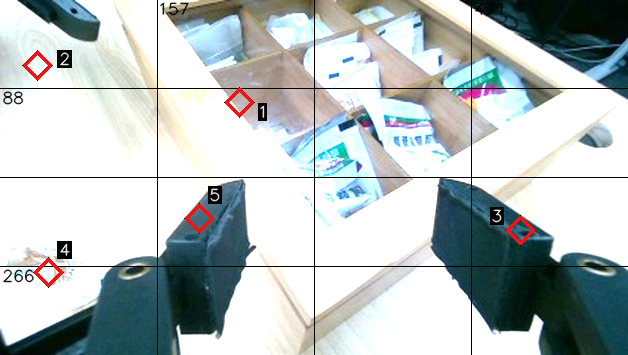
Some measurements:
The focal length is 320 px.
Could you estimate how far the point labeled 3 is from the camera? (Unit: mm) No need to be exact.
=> 67 mm
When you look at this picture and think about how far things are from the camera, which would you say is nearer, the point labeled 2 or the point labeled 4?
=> The point labeled 4
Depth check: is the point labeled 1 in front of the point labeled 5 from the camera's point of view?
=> No
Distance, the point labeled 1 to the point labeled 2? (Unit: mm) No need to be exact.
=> 223 mm
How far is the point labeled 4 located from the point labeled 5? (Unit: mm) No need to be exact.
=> 149 mm
